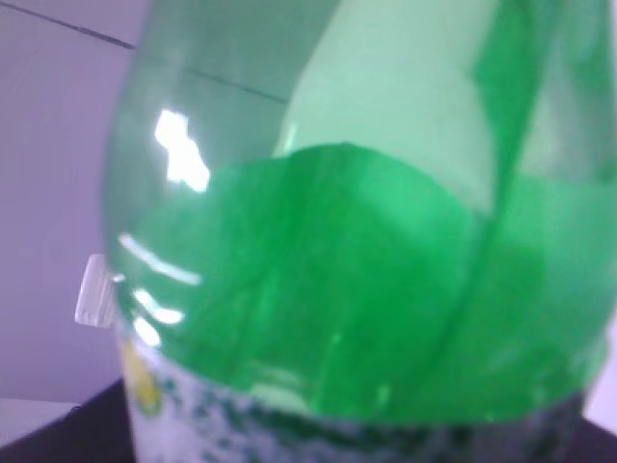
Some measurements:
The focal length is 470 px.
Prompt: The surface at (x=576, y=439) or the surface at (x=38, y=250): which one is farther away from the camera?
Response: the surface at (x=38, y=250)

Prompt: how far away is the surface at (x=12, y=178) from the camera in this shot
Give it in inches.
Response: 17.1 inches

Prompt: Estimate depth: the surface at (x=1, y=197). Give it in inches.
Response: 17.3 inches

